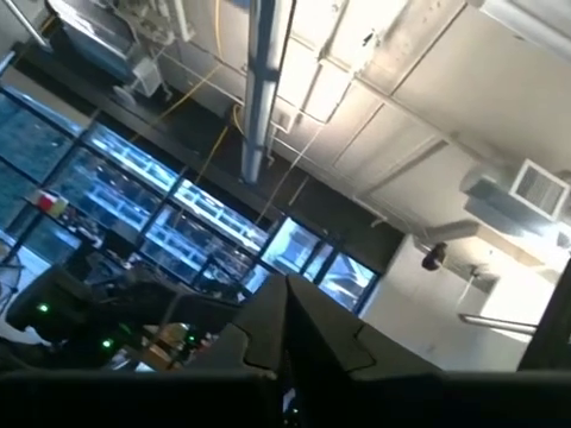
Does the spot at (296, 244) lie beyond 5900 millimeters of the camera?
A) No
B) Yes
A
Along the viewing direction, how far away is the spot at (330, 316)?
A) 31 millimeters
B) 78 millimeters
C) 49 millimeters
B
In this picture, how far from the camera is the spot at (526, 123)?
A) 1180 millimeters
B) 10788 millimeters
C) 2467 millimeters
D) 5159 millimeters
C
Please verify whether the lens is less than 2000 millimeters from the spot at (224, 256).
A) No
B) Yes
A
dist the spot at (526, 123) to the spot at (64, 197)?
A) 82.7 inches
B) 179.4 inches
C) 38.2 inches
B
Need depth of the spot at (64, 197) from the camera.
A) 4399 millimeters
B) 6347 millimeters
A
